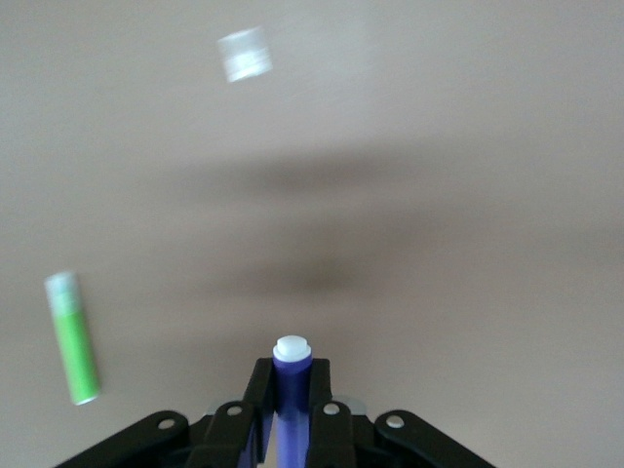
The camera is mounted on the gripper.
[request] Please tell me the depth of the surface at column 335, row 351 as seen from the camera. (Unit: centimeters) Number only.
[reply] 34.8
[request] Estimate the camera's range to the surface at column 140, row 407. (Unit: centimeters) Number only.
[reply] 37.1
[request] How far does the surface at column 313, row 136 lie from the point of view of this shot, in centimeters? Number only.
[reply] 28.6
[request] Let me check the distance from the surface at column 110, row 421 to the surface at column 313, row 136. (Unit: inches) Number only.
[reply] 13.6
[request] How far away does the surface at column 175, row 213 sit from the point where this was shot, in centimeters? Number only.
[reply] 30.6
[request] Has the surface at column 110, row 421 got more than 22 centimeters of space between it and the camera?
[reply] Yes.
